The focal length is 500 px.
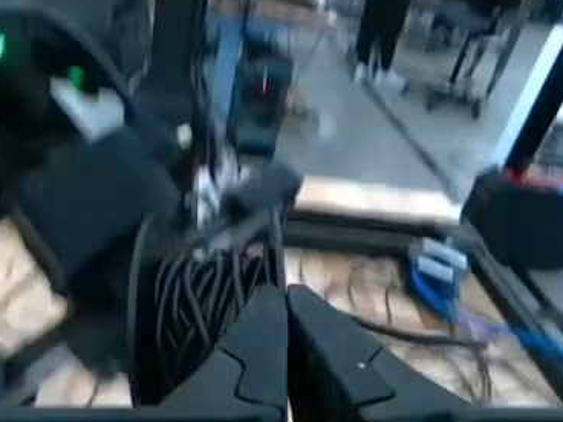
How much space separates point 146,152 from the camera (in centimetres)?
17.1

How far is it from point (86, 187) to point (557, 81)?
250.9 cm

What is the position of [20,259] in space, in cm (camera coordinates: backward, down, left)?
(-45.4, 4.6, 25.2)

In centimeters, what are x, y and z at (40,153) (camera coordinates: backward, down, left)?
(-17.9, -2.2, 9.1)

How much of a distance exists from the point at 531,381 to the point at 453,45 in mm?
4693

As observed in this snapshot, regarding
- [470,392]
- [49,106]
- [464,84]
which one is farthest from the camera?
[464,84]

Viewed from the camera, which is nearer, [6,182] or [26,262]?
[6,182]

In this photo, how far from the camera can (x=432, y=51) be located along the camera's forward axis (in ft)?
15.38

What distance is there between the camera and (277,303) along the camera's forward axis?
0.09 m

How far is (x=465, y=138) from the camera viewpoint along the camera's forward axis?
371.3cm

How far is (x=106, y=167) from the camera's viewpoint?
6.54 inches

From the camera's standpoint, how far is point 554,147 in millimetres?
3772

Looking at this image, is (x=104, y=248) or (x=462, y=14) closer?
(x=104, y=248)

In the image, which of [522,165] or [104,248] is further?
[522,165]

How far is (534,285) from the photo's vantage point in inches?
86.22

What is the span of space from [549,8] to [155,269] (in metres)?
4.52

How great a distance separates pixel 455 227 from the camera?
2.144 feet

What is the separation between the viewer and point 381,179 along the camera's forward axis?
2.83 metres

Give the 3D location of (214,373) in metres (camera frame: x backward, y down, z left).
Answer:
(-0.065, 0.022, 0.009)

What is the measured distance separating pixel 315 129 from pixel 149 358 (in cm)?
325.9

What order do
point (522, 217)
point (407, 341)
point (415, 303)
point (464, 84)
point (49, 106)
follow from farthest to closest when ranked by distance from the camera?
point (464, 84)
point (522, 217)
point (415, 303)
point (407, 341)
point (49, 106)

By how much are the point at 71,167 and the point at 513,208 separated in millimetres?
2182

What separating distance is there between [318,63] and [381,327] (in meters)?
4.52
